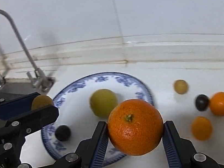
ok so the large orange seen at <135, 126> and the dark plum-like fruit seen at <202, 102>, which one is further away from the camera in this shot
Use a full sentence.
Comparing the large orange seen at <135, 126> with the dark plum-like fruit seen at <202, 102>, the object at greater depth is the dark plum-like fruit.
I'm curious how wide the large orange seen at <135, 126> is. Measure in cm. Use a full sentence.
The large orange seen at <135, 126> has a width of 3.7 centimetres.
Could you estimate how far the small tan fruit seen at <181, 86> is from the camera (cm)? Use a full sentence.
Relative to the camera, the small tan fruit seen at <181, 86> sits at a depth of 29.6 centimetres.
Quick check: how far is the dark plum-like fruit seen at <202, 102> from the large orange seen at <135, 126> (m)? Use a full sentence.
The distance from the dark plum-like fruit seen at <202, 102> to the large orange seen at <135, 126> is 0.191 metres.
